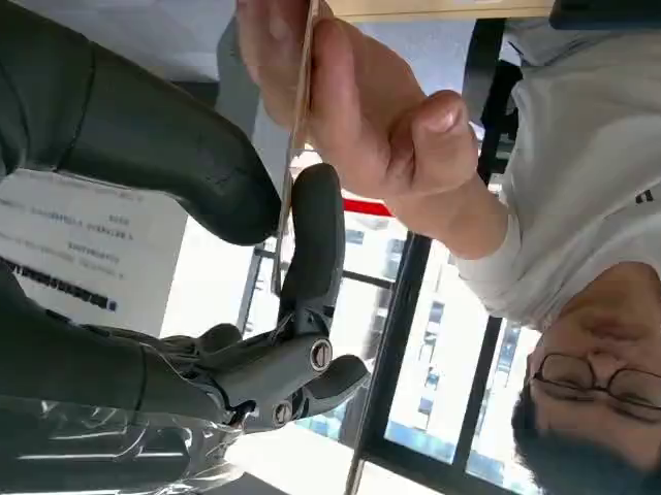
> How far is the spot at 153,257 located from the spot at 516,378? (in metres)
2.18 m
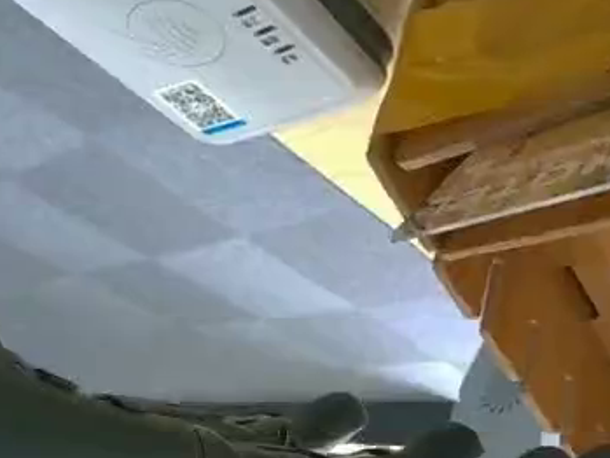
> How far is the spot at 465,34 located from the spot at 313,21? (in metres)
0.05 m
